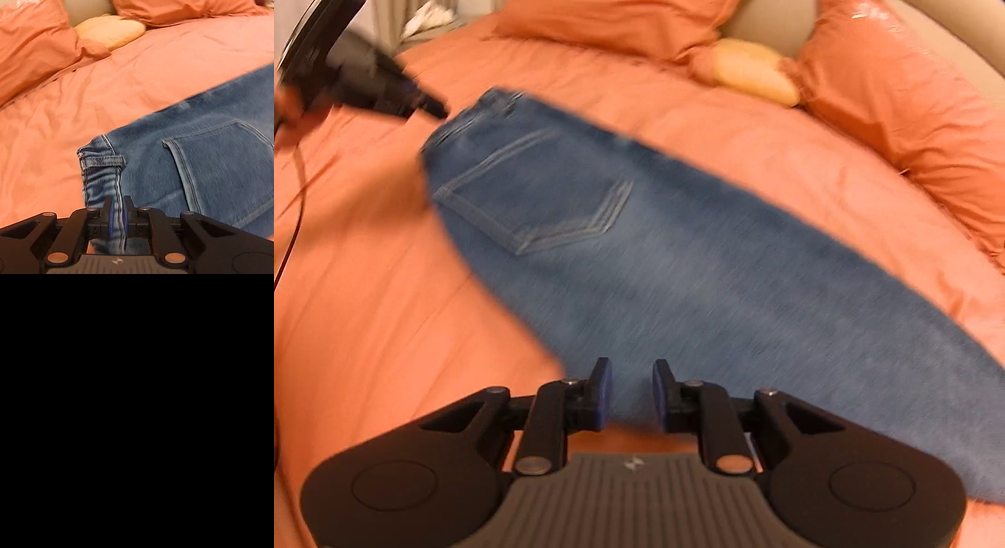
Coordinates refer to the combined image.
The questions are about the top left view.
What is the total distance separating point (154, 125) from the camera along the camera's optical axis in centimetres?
24.7

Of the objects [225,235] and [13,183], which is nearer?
[225,235]

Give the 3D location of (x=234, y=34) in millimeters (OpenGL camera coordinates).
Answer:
(302, 313, -501)

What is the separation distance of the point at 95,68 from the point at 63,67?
0.326ft

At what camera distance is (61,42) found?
1.616 ft

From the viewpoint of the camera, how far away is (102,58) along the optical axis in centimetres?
53.6

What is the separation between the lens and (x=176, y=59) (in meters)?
0.449

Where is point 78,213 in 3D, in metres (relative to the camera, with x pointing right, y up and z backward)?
(-0.030, -0.039, -0.094)

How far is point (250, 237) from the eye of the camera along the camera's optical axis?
0.064m

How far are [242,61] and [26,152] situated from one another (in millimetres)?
508

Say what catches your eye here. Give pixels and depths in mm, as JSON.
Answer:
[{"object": "yellow cushion", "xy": [111, 31], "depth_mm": 562}, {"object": "orange bed sheet", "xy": [22, 161], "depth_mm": 334}]

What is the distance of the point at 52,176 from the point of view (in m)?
0.297

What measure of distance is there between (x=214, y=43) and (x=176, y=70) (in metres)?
0.180

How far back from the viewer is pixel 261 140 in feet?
0.715

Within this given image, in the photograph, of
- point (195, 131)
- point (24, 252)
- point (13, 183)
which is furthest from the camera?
point (13, 183)

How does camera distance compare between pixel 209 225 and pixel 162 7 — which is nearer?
pixel 209 225

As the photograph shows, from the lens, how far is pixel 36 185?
0.291 metres

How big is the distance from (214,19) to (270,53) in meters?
0.313
